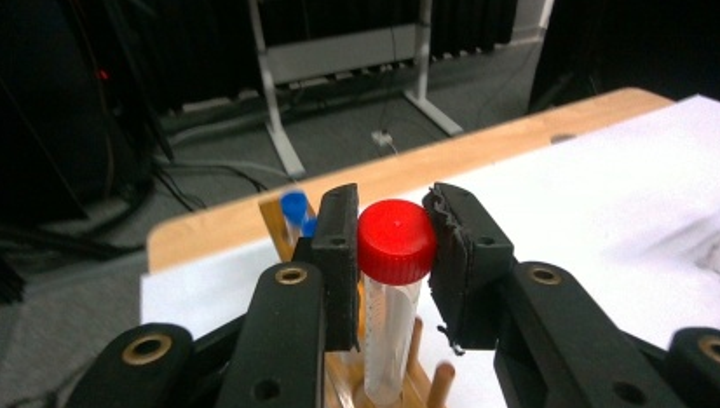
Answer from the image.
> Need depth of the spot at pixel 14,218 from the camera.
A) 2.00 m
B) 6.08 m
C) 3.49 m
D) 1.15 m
D)
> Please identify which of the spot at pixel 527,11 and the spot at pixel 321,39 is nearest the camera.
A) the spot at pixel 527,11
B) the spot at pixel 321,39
B)
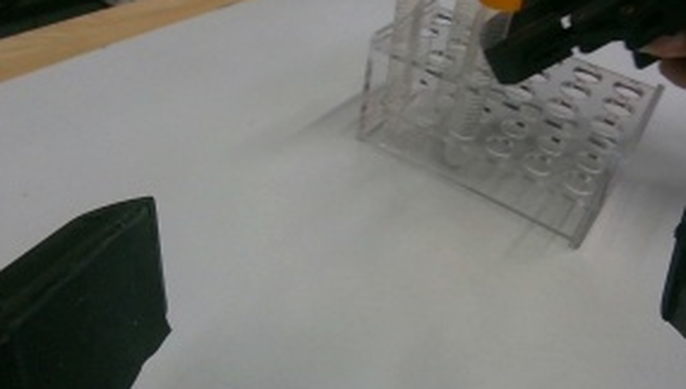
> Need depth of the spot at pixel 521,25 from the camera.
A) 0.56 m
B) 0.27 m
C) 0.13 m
B)
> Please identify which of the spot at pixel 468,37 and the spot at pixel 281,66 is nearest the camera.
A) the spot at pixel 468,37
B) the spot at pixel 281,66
A)
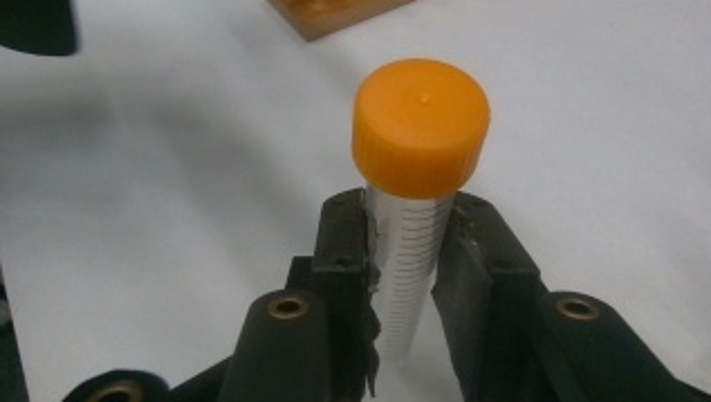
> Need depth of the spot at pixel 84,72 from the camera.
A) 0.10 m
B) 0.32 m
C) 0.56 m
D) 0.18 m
B)
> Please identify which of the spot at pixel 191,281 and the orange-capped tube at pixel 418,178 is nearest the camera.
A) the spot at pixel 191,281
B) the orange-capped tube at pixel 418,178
B)
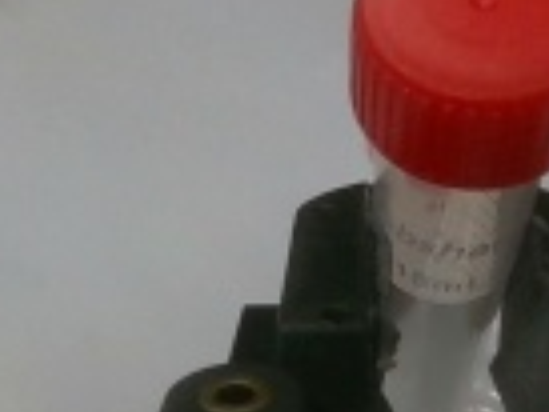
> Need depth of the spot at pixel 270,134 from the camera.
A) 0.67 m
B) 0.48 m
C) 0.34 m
C)
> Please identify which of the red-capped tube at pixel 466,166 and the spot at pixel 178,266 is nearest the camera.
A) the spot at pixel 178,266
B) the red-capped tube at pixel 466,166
B)
